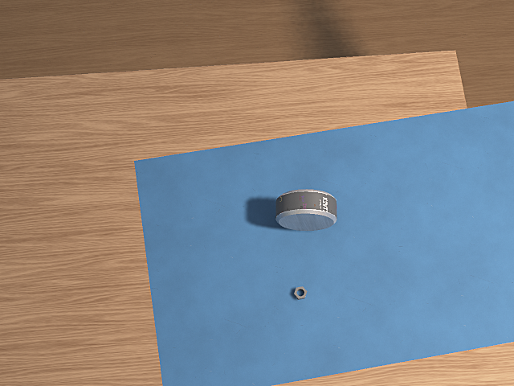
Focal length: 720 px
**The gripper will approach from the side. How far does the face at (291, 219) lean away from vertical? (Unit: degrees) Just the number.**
0

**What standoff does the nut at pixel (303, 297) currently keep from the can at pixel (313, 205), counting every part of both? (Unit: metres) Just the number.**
0.083

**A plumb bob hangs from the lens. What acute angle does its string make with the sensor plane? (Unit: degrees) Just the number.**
70

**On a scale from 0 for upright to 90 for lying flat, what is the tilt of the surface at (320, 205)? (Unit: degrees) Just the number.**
66

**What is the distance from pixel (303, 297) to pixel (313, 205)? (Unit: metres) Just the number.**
0.133

